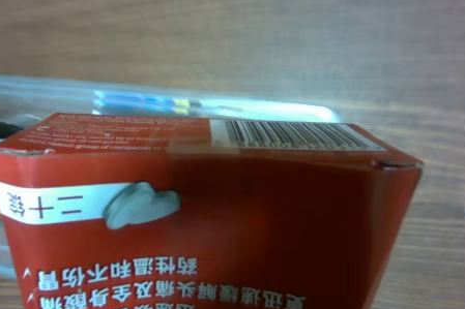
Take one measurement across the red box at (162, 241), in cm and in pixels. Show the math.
Real span ≈ 6.6 cm
Edge pixels: (8, 241), (394, 241)
Span in pixels = 394 − 8 = 386 px
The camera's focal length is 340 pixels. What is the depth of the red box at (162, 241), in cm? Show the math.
Distance from the camera = focal length × real span ÷ span in pixels = 340 × 6.6 ÷ 386 = 5.8 cm
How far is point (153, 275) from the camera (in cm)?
6.1
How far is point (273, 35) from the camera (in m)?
0.278
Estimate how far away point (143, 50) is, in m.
0.302
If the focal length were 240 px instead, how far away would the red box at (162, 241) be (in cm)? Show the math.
Distance from the camera = focal length × real span ÷ span in pixels = 240 × 6.6 ÷ 386 = 4.1 cm
